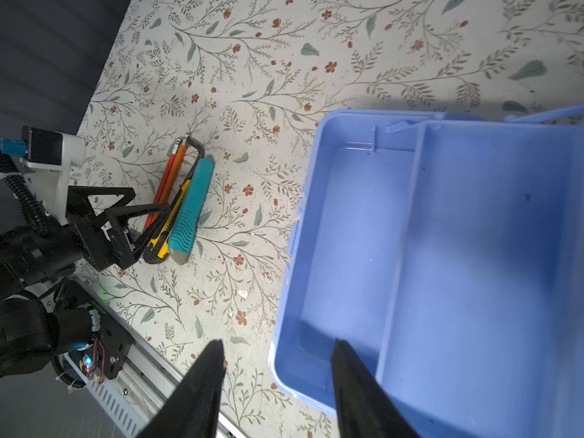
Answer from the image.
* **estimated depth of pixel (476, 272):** 197mm
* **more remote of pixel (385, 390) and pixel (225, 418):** Pixel (225, 418)
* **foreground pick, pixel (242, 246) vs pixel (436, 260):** Pixel (436, 260)
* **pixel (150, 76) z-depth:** 462mm
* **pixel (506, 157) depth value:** 202mm
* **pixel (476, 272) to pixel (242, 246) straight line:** 266mm
